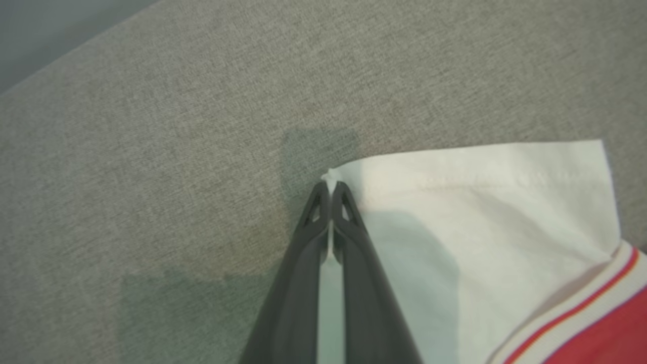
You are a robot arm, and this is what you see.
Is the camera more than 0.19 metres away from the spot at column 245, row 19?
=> No
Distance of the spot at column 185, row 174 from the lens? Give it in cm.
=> The spot at column 185, row 174 sits about 10.5 centimetres away.
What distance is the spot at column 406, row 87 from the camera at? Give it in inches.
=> Roughly 4.3 inches from the viewpoint.
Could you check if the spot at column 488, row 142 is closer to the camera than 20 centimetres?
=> Yes
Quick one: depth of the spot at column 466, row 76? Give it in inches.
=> Its depth is about 4.3 inches.
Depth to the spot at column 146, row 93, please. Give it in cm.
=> About 11.2 centimetres.
